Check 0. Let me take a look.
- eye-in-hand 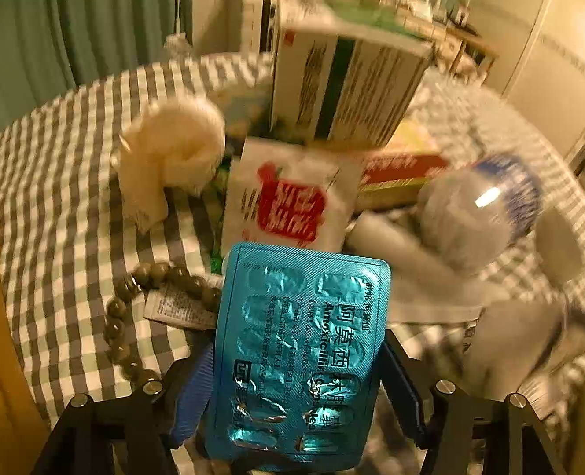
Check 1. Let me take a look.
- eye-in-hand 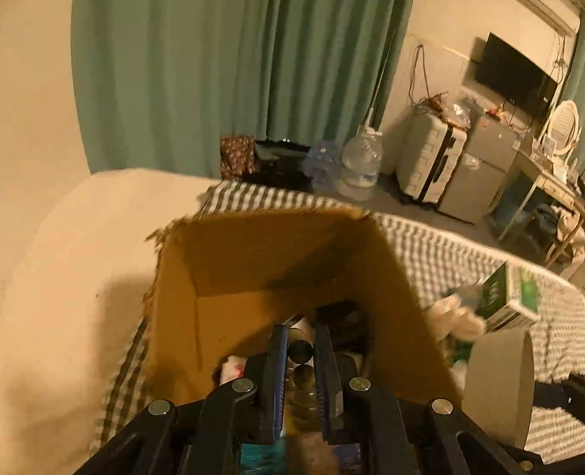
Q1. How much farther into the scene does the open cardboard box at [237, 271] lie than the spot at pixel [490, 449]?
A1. 28.0 centimetres

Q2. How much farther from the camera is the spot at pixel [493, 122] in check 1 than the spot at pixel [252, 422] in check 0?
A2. 110.8 centimetres

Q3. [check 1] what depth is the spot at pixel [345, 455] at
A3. 19.8 centimetres

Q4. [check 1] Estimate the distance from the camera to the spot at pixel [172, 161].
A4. 88.3 centimetres

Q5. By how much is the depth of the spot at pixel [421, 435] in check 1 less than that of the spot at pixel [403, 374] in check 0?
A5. 2.4 centimetres

